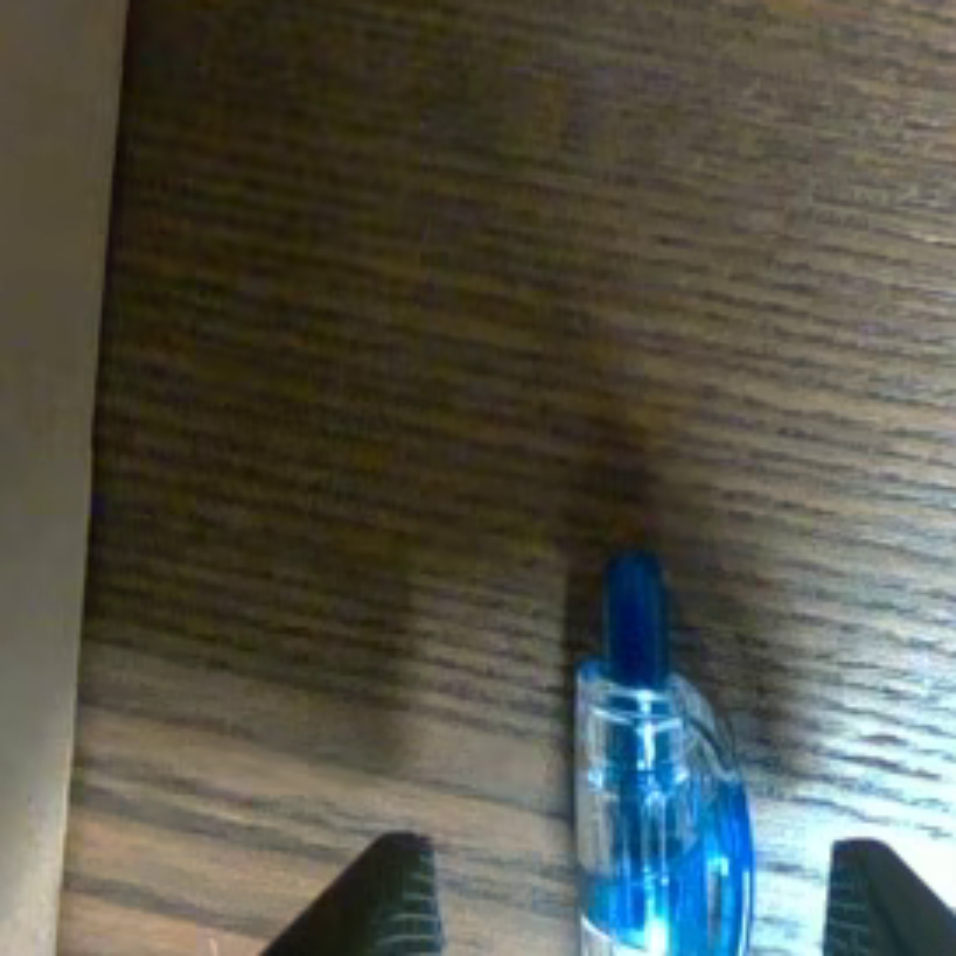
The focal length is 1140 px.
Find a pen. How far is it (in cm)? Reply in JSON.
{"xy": [663, 821], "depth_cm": 10.3}
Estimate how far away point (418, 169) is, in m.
0.10
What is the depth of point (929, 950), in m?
0.07
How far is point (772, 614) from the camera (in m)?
0.10
